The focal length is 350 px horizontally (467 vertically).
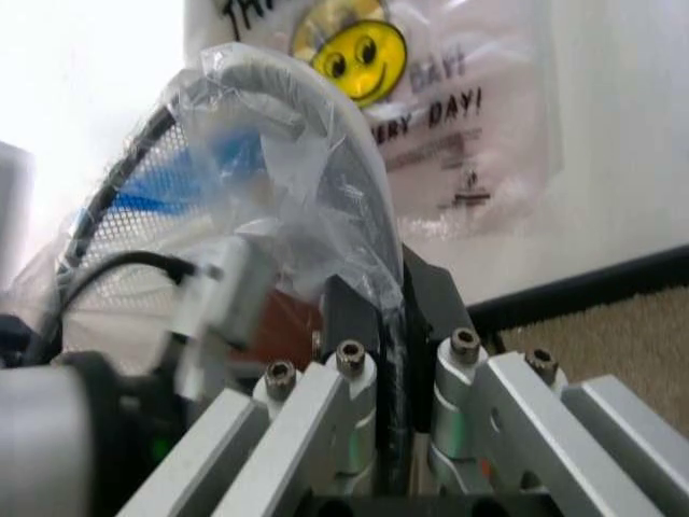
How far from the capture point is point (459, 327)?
0.305ft

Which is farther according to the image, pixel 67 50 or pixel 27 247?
pixel 27 247

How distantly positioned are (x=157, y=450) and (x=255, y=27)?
0.302 metres

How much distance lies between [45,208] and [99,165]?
131 millimetres

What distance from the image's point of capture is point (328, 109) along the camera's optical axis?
11.5 centimetres

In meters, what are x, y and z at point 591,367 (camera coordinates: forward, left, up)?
(0.439, -0.318, -0.101)

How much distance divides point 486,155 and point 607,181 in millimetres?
182

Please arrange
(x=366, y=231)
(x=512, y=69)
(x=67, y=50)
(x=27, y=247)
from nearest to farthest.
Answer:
(x=366, y=231) → (x=512, y=69) → (x=67, y=50) → (x=27, y=247)

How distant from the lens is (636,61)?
13.28 inches

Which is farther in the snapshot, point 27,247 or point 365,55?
point 27,247

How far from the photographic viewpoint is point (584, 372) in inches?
17.37

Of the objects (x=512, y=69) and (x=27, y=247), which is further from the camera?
(x=27, y=247)

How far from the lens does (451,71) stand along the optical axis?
31.1 centimetres

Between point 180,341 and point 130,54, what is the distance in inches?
13.65

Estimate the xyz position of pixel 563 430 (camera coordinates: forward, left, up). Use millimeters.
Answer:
(62, -40, -23)

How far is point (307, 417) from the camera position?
2.59 inches

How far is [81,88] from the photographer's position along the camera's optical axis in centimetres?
42.0

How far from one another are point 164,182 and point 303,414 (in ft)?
0.519

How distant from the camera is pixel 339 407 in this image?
0.074m

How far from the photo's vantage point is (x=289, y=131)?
125 mm

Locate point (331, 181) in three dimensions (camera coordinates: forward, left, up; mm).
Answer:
(115, 3, 20)

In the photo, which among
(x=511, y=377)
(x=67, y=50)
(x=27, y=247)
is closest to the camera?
(x=511, y=377)

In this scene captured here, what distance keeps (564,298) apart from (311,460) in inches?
20.53
